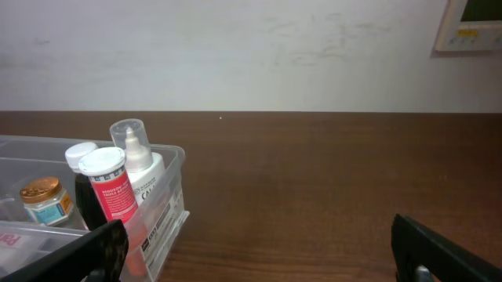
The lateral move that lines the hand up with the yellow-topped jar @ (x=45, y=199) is 24 cm left.
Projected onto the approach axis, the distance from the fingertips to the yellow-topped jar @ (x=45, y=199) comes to 17 cm.
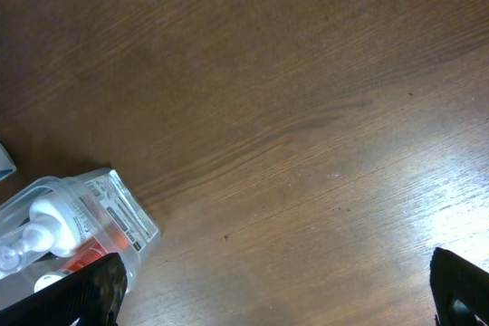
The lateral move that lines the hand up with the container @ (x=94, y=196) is 17 cm left.
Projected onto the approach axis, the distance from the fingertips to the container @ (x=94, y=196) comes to 18 cm.
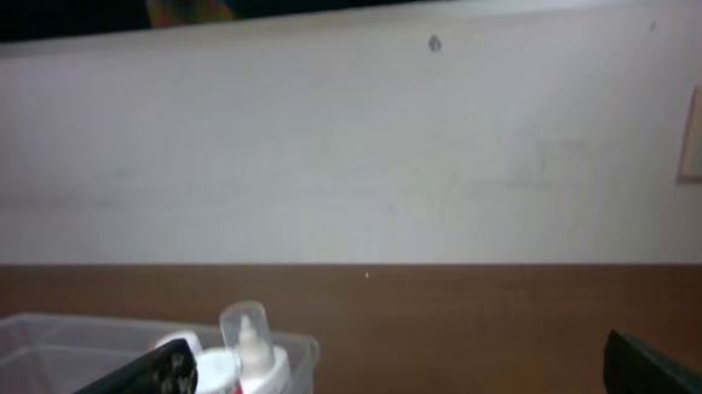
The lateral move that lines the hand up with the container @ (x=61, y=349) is 31 cm left.
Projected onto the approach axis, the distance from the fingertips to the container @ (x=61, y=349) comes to 21 cm.
